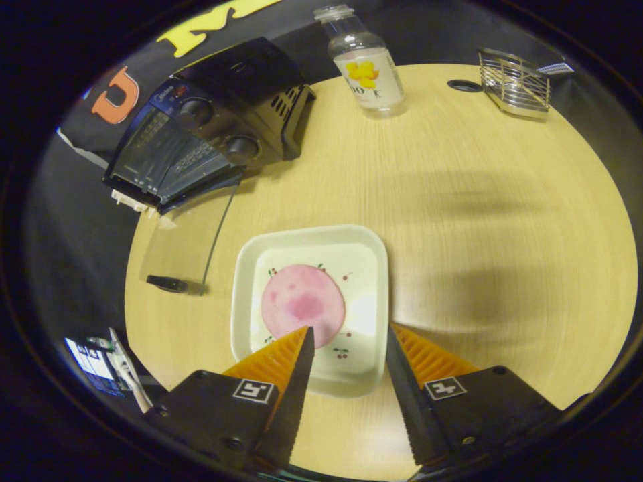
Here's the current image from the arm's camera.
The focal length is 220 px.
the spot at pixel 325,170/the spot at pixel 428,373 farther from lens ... spot at pixel 325,170
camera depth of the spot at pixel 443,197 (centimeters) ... 16.2
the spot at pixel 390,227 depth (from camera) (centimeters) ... 17.6
